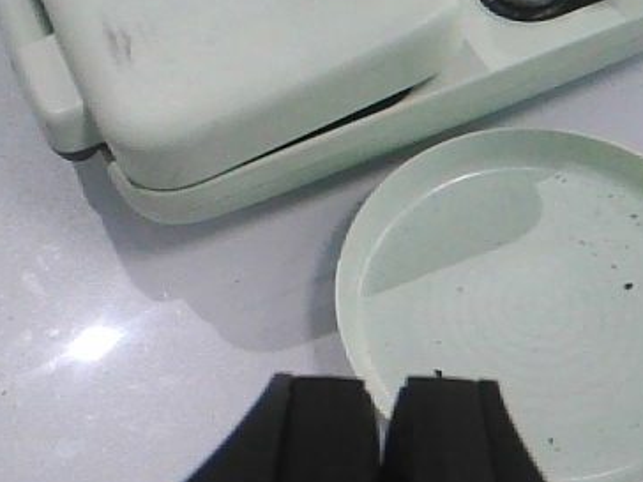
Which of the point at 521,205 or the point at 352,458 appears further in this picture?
the point at 521,205

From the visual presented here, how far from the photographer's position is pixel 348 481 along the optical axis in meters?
0.092

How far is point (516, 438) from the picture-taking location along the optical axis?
0.100m

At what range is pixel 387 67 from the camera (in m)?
0.367

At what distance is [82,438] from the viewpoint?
37.9cm

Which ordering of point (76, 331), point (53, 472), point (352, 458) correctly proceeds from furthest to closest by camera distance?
point (76, 331), point (53, 472), point (352, 458)

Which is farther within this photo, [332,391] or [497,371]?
[497,371]

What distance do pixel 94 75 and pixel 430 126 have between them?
0.499ft

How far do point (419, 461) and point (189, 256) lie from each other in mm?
338

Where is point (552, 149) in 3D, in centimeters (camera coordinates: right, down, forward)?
(11.5, -4.6, 42.6)

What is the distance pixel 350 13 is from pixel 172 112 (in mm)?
84

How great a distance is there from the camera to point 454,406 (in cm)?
10.7

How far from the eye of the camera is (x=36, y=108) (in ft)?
1.234

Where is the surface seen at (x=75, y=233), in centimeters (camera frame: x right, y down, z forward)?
(-12.0, -0.3, 43.6)

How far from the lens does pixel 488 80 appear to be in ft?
1.313

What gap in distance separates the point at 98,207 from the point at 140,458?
0.134 meters

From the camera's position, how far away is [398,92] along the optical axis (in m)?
0.383

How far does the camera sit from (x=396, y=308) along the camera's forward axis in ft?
1.298

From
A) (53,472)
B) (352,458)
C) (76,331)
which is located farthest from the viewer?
(76,331)

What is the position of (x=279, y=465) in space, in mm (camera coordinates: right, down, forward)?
(-4, 24, 94)

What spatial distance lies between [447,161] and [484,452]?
1.108ft

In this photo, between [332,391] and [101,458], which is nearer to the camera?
[332,391]

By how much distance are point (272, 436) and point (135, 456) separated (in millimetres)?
292
